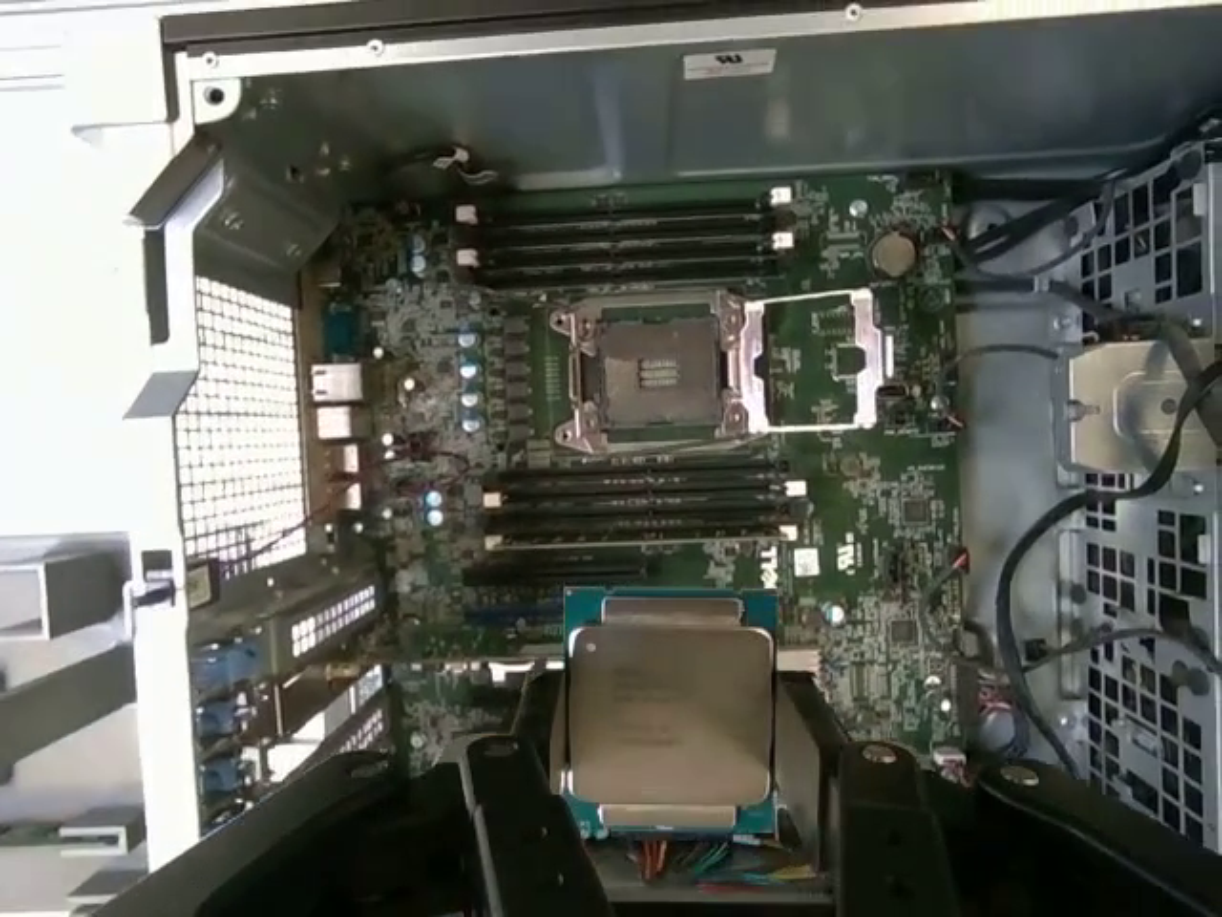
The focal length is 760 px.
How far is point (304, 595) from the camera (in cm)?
31.4
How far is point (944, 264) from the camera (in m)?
0.362
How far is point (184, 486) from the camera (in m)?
0.240
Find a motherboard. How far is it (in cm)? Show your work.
Pixel: (652, 383)
Endpoints: (376, 483), (955, 461)
Span in the image = sqrt((955 - 376)**2 + (483 - 461)**2) = 579 px
True span ~ 28.4 cm
Distance from the camera = focal length * true span / span in the image = 760 * 28.4 / 579 = 37.3 cm
